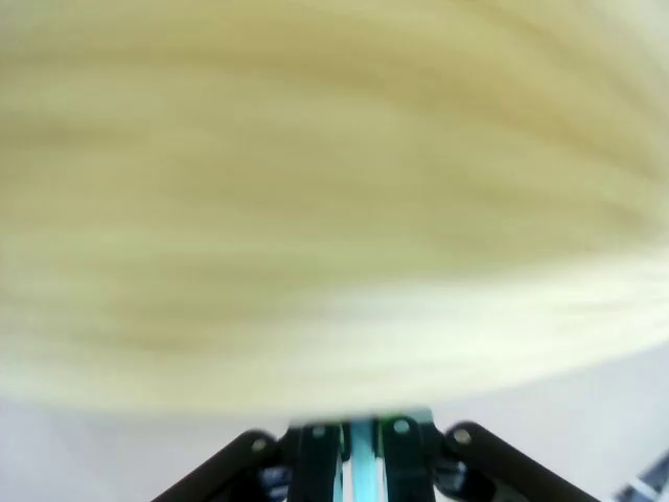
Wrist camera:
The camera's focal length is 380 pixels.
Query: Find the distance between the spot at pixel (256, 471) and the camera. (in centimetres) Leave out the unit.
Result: 11.4
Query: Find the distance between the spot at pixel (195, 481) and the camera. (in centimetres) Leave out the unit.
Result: 10.7
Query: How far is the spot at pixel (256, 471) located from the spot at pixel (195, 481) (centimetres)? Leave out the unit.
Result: 2.2
